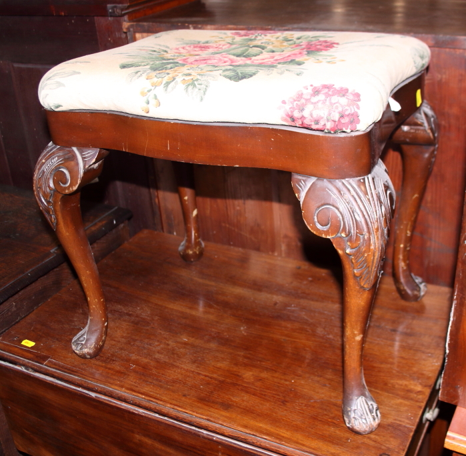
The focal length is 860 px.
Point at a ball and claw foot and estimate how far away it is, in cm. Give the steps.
Location: (361, 414)
Opposite edges: (355, 397), (368, 433)
Size in the image = √((368 − 355)² + (433 − 397)²) = 38 px
Physical size ≈ 6.0 cm
Depth = focal length × physical size / size in the image = 860 × 6.0 / 38 = 135.8 cm
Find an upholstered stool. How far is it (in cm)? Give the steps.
Location: (265, 130)
Opposite edges: (45, 107), (425, 180)
Size in the image = √((425 − 45)² + (180 − 107)²) = 387 px
Physical size ≈ 58.4 cm
Depth = focal length × physical size / size in the image = 860 × 58.4 / 387 = 129.8 cm
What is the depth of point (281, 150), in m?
1.247
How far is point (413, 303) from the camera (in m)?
1.703
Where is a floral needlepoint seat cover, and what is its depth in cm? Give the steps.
Location: (241, 78)
Opposite edges: (41, 83), (428, 62)
Size in the image = √((428 − 41)² + (83 − 62)²) = 388 px
Physical size ≈ 58.1 cm
Depth = focal length × physical size / size in the image = 860 × 58.1 / 388 = 128.8 cm
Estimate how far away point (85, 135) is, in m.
1.394
